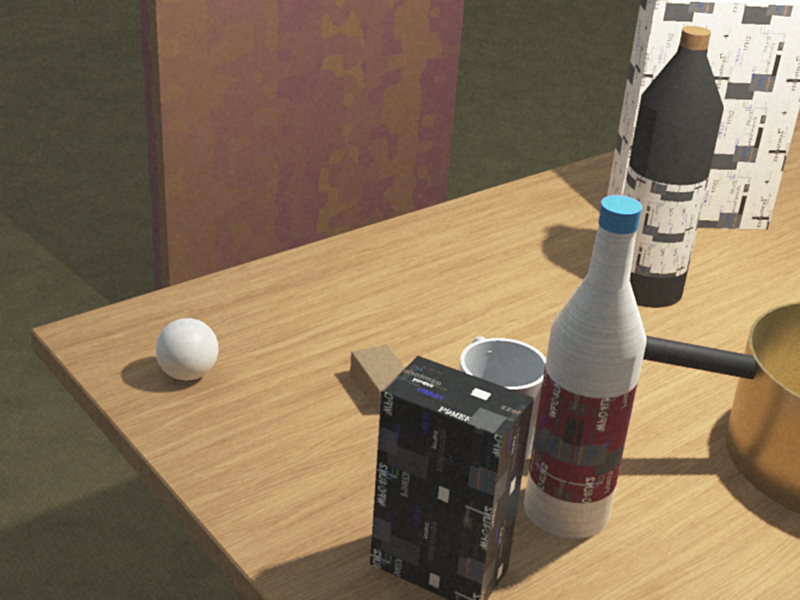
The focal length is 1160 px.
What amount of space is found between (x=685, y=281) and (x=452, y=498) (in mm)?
574

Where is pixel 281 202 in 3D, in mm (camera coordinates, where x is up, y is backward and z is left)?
(190, -2275, 231)

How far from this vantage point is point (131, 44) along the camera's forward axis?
3.73 meters

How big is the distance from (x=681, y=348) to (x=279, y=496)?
1.236 feet

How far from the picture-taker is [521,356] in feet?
3.60

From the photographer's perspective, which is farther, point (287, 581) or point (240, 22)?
point (240, 22)

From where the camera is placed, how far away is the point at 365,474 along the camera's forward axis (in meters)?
1.05

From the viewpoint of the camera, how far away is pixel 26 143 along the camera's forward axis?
3054 millimetres

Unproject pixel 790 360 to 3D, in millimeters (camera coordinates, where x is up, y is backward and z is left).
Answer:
(-61, -1165, -391)

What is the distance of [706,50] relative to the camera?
1.20m

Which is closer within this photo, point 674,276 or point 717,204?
point 674,276

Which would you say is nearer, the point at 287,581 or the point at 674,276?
the point at 287,581

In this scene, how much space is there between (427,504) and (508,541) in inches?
3.39

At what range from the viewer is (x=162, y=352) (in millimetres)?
1124

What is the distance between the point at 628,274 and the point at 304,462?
35.3cm

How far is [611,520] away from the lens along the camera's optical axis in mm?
1019

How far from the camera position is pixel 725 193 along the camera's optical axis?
1.48 metres

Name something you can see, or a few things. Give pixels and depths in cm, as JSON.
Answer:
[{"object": "bottle", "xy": [588, 387], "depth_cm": 91.3}]
